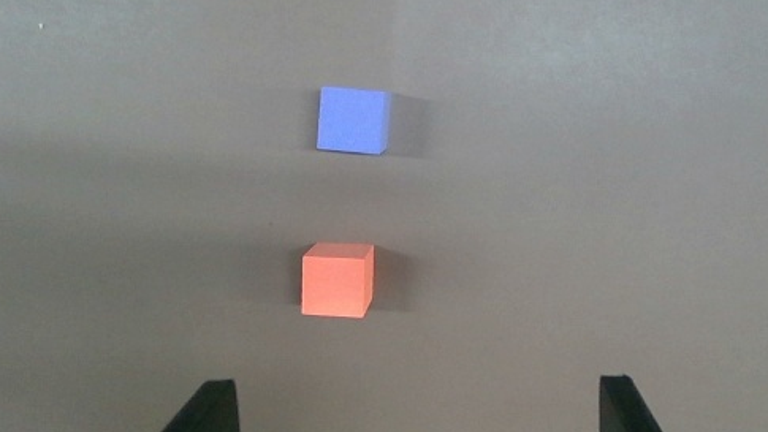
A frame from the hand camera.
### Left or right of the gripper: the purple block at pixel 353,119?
Left for the purple block at pixel 353,119.

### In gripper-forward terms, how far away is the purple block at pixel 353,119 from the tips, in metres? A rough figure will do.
Around 0.42 m to go.

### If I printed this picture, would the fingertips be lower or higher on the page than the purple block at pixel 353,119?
The fingertips are lower in the picture.

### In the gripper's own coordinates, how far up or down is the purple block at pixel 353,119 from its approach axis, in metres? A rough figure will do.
Go 0.05 m up.

